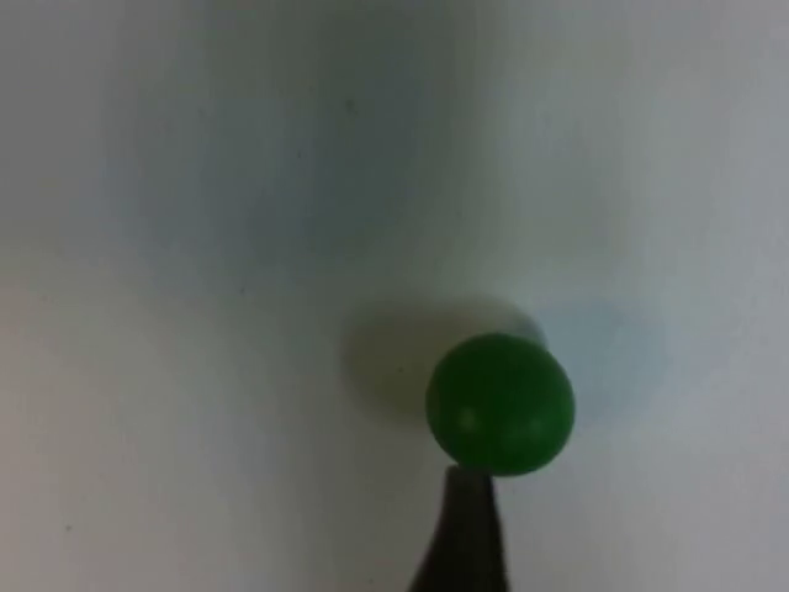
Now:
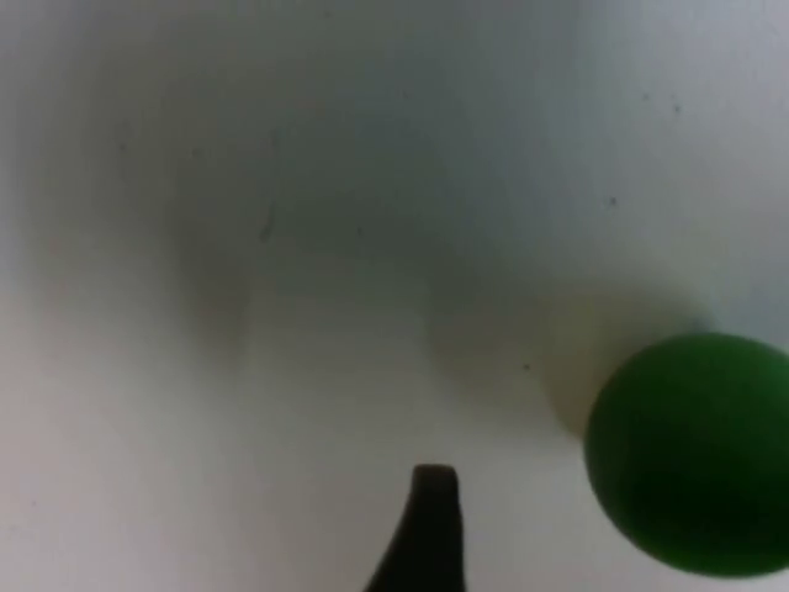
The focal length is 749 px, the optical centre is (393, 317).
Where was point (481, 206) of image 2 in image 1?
[364, 276]
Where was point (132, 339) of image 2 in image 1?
[171, 363]
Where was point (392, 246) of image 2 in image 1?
[317, 300]
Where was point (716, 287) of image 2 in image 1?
[503, 319]
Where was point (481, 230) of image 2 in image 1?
[366, 289]
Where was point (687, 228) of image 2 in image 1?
[479, 285]
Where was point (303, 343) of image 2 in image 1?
[270, 362]
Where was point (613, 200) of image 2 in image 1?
[436, 270]
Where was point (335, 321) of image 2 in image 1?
[288, 347]
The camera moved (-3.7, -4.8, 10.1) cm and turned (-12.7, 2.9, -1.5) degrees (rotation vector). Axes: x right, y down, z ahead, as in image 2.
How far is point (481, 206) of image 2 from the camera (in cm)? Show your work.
Match in image 1: (364, 276)
Lens distortion: small
Without the rotation = (364, 276) rotated by (12.7, -2.9, 1.5) degrees = (327, 103)
Shift in x = 327 - 481 = -154 px
Pixels from centre = 327 - 393 = -66 px
Depth = (focal length * move right - pixels from centre * move ahead) / shift = (749 * (-3.7) - (-66) * 10.1) / (-154) = (-2771.3 - (-666.6)) / (-154) = -2104.7 / (-154) = 13.7 cm
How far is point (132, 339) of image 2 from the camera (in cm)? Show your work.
Match in image 1: (171, 363)
Lens distortion: small
Without the rotation = (171, 363) rotated by (12.7, -2.9, 1.5) degrees = (127, 189)
Shift in y = 189 - 339 = -150 px
Pixels from centre = 189 - 317 = -128 px
Depth = (focal length * move down - pixels from centre * move ahead) / shift = (749 * (-4.8) - (-128) * 10.1) / (-150) = (-3595.2 - (-1292.8)) / (-150) = -2302.4 / (-150) = 15.3 cm
